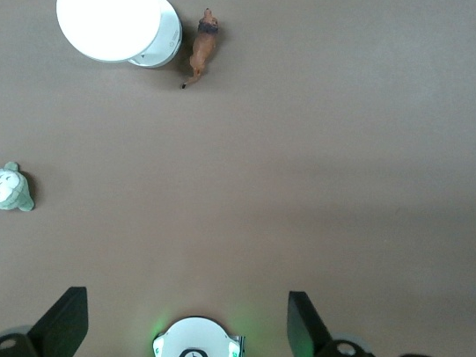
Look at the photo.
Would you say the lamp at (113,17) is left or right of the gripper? left
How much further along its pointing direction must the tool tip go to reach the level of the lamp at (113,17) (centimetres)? 24.2 centimetres
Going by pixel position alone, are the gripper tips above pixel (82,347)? yes
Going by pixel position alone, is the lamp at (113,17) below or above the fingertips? above
